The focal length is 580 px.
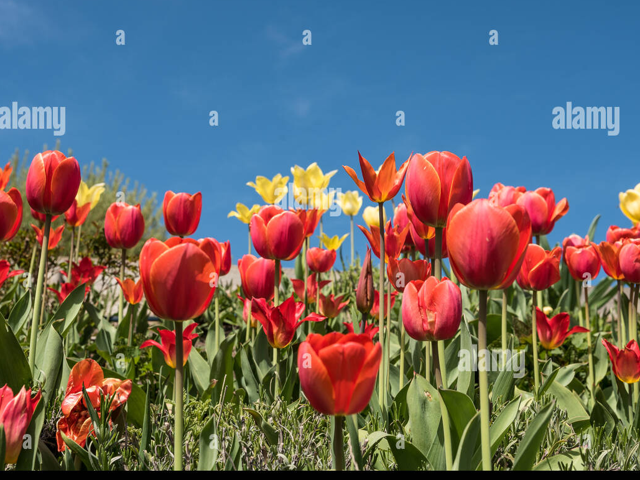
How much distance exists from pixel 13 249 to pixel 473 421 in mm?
5166

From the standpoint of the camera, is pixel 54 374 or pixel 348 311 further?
pixel 348 311

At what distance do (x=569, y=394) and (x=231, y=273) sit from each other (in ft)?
22.9

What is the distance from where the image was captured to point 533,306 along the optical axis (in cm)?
250

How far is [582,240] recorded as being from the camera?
3.35m

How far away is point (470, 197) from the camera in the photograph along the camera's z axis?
5.28 ft

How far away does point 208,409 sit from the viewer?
7.64 ft

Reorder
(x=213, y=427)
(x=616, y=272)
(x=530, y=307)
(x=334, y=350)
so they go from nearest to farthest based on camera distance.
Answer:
1. (x=334, y=350)
2. (x=213, y=427)
3. (x=616, y=272)
4. (x=530, y=307)

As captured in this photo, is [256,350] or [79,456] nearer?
[79,456]

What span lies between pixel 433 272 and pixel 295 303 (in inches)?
28.5

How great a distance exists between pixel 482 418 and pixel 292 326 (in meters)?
1.14

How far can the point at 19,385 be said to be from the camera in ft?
6.77

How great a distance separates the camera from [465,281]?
1212 millimetres

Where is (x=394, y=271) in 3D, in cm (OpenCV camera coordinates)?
(26, 11, 198)

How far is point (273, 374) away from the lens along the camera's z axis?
2.67 metres

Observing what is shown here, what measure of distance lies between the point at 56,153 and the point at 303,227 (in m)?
0.98

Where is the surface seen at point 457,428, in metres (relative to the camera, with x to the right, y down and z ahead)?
(0.38, 0.53, 1.63)

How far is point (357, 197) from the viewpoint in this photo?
17.1 feet

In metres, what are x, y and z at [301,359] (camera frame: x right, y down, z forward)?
(-0.03, 0.21, 1.01)

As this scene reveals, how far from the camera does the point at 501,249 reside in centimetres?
117

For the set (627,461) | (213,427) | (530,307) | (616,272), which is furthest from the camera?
(530,307)

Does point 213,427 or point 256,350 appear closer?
point 213,427

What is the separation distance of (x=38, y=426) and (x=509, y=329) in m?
3.14
